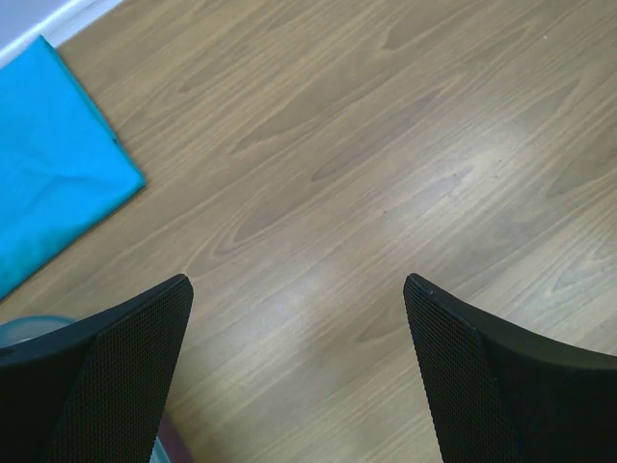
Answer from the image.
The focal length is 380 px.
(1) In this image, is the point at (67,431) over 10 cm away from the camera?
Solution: no
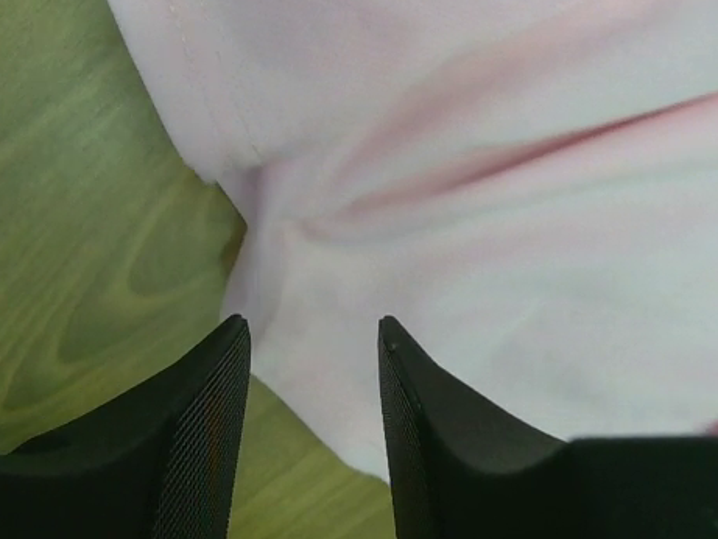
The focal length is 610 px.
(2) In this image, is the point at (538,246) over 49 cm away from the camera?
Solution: no
